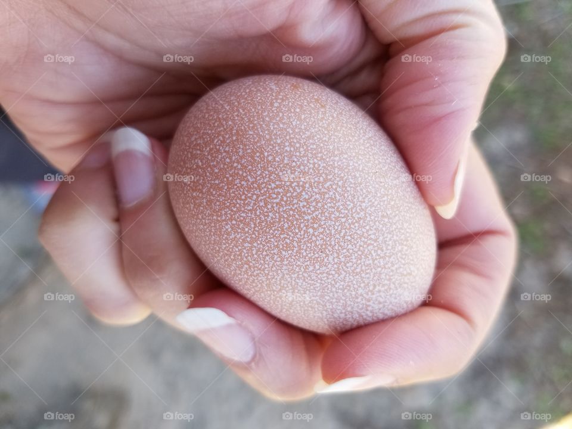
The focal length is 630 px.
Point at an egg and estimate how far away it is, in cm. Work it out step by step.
Pixel: (302, 204)
Edge pixels: (191, 109), (416, 305)
Apparent size = √((416 − 191)² + (305 − 109)²) = 298 px
Physical size ≈ 5.4 cm
Distance from the camera = focal length × physical size / apparent size = 630 × 5.4 / 298 = 11.4 cm
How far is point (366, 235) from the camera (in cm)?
11.1
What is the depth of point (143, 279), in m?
0.137
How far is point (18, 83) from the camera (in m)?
0.147
